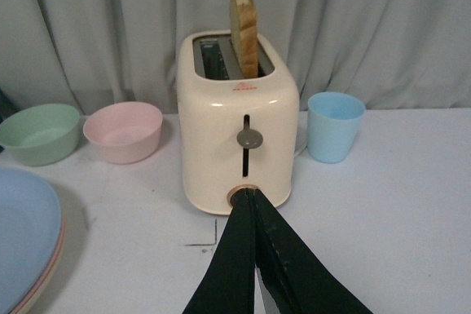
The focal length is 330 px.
Query: How far off is the light blue cup at (346, 108) from whoever took this picture? Report lengths in inches. No need to be exact. Leave out the unit.
Result: 18
Query: Hey, how wide's the light blue cup at (346, 108)? Report lengths in inches. No need to be exact. Leave out the unit.
Result: 3
Query: What distance is there between the light blue cup at (346, 108) and the cream toaster at (238, 122)? Report lengths in inches. No need to be exact. Leave out the unit.
Result: 9
Query: Check the length of the light blue cup at (346, 108). Report lengths in inches. No need to be exact. Leave out the unit.
Result: 4
